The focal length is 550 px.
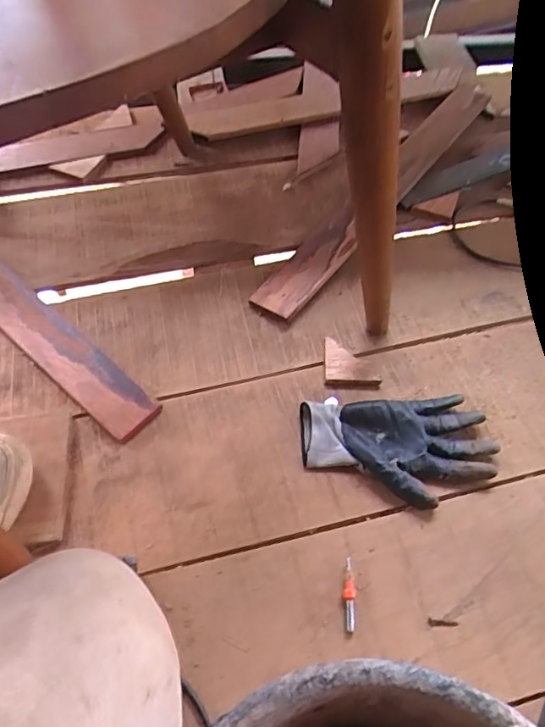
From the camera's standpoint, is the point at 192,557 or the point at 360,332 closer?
the point at 192,557

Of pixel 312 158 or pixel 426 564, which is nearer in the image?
pixel 426 564

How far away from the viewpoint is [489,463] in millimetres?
604

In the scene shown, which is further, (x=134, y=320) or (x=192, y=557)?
(x=134, y=320)

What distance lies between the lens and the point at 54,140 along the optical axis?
88.5 cm

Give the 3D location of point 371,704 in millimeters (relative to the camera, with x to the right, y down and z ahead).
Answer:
(69, 239, 388)

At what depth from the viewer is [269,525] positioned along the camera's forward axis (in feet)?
1.924

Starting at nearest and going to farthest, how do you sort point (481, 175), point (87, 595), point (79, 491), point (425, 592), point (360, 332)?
1. point (87, 595)
2. point (425, 592)
3. point (79, 491)
4. point (360, 332)
5. point (481, 175)

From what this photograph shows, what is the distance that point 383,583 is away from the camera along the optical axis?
0.555m

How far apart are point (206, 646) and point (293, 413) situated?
10.25 inches

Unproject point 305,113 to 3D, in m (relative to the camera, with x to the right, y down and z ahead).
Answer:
(0.053, -0.404, 0.897)

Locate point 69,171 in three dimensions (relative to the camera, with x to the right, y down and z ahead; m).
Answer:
(-0.317, -0.300, 0.865)

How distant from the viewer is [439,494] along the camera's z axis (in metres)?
0.606

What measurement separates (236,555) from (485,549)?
0.257 meters

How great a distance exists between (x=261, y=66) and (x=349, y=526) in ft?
2.707

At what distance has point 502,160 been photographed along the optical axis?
84.3 cm

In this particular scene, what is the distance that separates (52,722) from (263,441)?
0.412 m

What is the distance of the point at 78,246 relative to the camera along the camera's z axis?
0.800m

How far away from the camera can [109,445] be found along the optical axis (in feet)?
2.080

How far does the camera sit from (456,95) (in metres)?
0.923

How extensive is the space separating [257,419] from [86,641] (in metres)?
0.399

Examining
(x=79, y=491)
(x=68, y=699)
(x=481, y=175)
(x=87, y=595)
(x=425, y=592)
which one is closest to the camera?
(x=68, y=699)

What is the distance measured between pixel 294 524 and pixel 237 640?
125mm
